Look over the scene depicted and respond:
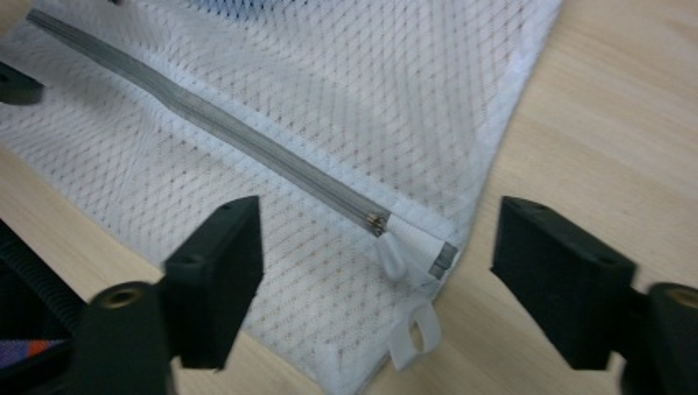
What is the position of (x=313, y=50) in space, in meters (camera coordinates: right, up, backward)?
(-0.018, 0.077, -0.188)

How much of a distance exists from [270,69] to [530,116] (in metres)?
0.131

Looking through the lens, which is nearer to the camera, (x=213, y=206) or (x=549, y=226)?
(x=549, y=226)

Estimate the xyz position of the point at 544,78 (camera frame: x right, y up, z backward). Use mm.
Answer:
(92, 56, -167)

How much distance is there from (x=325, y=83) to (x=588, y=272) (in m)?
0.148

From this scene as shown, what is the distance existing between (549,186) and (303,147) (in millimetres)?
113

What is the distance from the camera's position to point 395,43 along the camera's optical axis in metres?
0.180

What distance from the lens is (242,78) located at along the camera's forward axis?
0.190 meters

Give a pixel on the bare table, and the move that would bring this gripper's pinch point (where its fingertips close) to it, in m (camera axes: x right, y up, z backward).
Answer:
(626,124), offset (0.114, 0.039, -0.044)

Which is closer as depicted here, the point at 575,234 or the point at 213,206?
the point at 575,234

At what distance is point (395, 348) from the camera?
0.486 ft

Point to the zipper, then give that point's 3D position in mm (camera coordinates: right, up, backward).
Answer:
(204, 124), at (-75, 38, -188)

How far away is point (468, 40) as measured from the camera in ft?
0.571

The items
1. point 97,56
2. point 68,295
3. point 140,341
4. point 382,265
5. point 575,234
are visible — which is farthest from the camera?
point 97,56

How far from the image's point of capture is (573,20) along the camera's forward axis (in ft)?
0.561

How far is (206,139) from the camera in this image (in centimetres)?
18.6

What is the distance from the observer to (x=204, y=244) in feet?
0.237

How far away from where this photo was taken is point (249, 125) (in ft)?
0.601

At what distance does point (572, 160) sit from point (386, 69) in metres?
0.095
